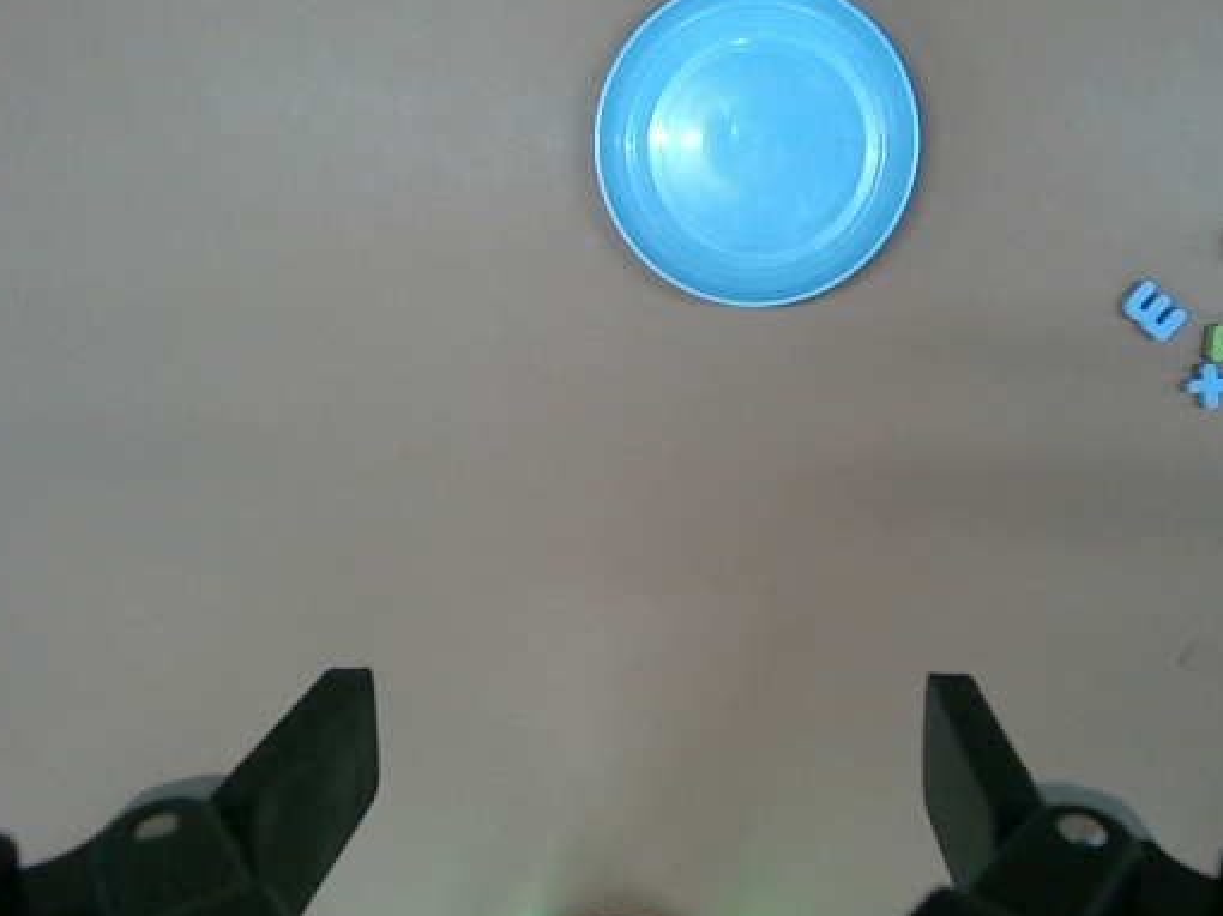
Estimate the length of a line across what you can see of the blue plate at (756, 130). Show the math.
True size ≈ 19.8 cm
Edge pixels: (595, 141), (917, 141)
Size in the image = 917 − 595 = 322 px
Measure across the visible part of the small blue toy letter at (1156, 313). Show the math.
True size ≈ 4.1 cm
Edge pixels: (1130, 291), (1177, 332)
Size in the image = √((1177 − 1130)² + (332 − 291)²) = 62 px
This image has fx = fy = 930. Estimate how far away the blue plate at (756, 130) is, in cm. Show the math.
Distance from the camera = focal length × true size ÷ size in the image = 930 × 19.8 ÷ 322 = 57.2 cm
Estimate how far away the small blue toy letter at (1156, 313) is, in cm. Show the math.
Distance from the camera = focal length × true size ÷ size in the image = 930 × 4.1 ÷ 62 = 61.5 cm
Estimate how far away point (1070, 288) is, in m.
0.599
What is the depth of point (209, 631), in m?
0.670
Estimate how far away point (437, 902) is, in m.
0.703
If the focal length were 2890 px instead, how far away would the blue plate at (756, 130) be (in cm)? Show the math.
Distance from the camera = focal length × true size ÷ size in the image = 2890 × 19.8 ÷ 322 = 177.7 cm
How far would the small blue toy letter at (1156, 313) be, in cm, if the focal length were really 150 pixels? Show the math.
Distance from the camera = focal length × true size ÷ size in the image = 150 × 4.1 ÷ 62 = 9.9 cm
